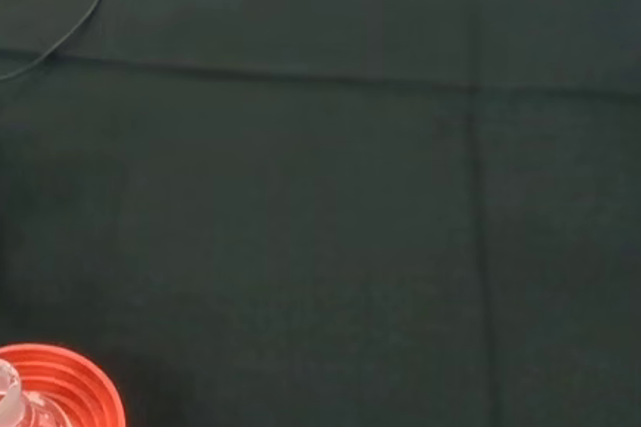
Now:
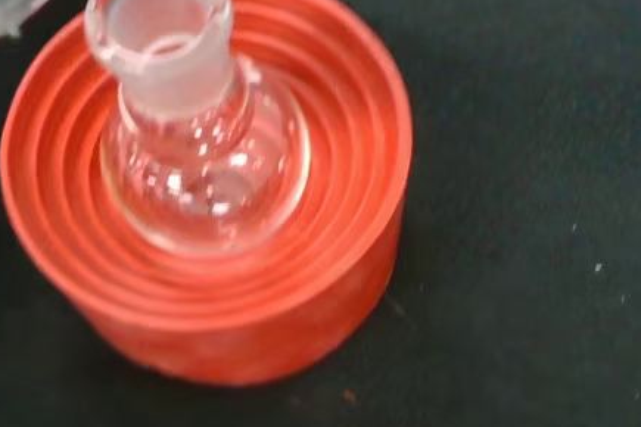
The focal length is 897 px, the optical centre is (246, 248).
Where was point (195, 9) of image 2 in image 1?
[2, 380]
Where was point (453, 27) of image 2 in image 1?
[164, 353]
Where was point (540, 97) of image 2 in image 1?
[214, 390]
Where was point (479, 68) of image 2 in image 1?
[180, 376]
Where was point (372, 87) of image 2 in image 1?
[106, 401]
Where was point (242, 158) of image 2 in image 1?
out of view
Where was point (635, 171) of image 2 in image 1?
out of view
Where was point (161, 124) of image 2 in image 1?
out of view
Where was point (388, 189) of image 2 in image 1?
out of view
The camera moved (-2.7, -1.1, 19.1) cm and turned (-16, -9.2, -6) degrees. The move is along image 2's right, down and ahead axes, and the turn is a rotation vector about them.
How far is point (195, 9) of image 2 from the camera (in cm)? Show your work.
In image 1: (2, 380)
Lens distortion: small
Corrected for the turn = (2, 380) rotated by (16, 9.2, 6) degrees = (153, 109)
Shift in y = 109 - 9 = 100 px
Pixels from centre = 109 - 248 = -139 px
Depth = (focal length × move down - pixels from centre × move ahead) / shift = (897 × (-1.1) - (-139) × 19.1) / 100 = (-986.7 - (-2654.9)) / 100 = 1668.2 / 100 = 16.7 cm
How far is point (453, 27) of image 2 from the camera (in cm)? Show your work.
In image 1: (164, 353)
Lens distortion: small
Corrected for the turn = (164, 353) rotated by (16, 9.2, 6) degrees = (312, 99)
Shift in x = 312 - 453 = -141 px
Pixels from centre = 312 - 246 = 66 px
Depth = (focal length × move right - pixels from centre × move ahead) / shift = (897 × (-2.7) - 66 × 19.1) / (-141) = (-2421.9 - 1260.6) / (-141) = -3682.5 / (-141) = 26.1 cm
